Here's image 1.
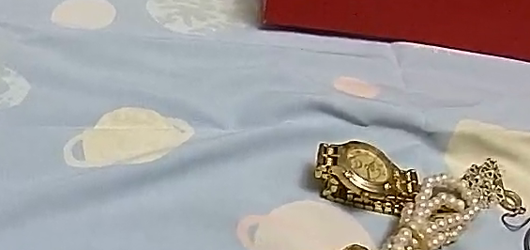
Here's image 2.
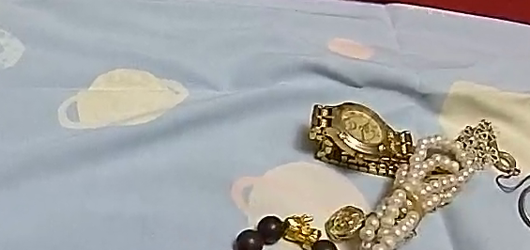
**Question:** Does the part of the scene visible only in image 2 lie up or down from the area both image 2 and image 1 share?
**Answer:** Down

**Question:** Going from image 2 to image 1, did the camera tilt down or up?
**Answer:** Up

